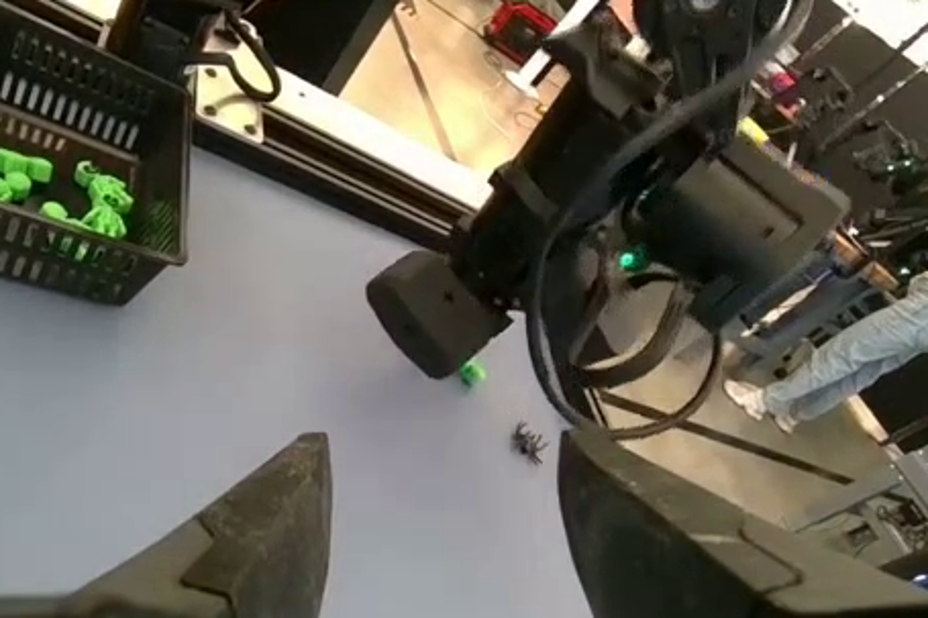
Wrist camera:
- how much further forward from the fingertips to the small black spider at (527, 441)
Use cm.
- 31.7 centimeters.
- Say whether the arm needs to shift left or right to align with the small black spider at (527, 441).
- Right.
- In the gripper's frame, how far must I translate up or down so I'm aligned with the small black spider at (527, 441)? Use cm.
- 16.5 centimeters down.
